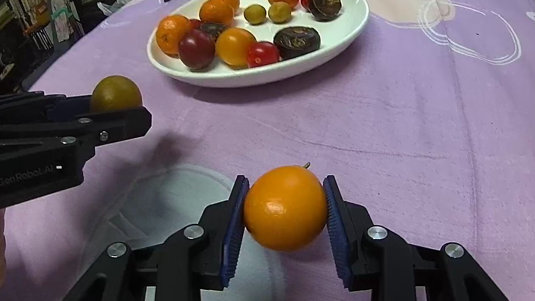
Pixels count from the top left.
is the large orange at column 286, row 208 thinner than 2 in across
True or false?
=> true
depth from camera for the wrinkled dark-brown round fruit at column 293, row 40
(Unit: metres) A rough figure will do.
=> Looks like 0.22 m.
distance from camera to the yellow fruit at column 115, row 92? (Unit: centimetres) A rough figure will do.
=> Somewhere near 14 cm.
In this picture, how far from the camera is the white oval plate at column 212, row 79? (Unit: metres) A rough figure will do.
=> The depth is 0.19 m.
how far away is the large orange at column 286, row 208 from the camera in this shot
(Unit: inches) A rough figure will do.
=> 4 in.
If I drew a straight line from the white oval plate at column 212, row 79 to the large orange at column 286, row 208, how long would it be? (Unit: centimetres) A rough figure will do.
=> I'd say 13 cm.
